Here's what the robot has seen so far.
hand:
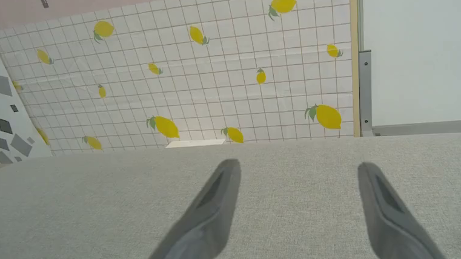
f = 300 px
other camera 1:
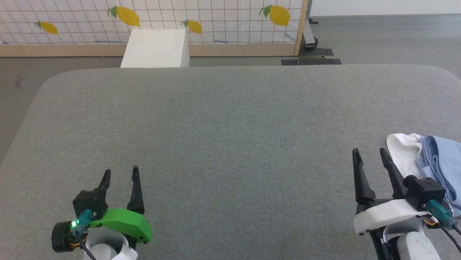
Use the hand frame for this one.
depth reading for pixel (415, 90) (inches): 37.6
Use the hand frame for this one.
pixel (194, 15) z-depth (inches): 37.8
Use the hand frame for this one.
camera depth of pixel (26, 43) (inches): 47.3
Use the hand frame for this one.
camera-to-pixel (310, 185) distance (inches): 13.6
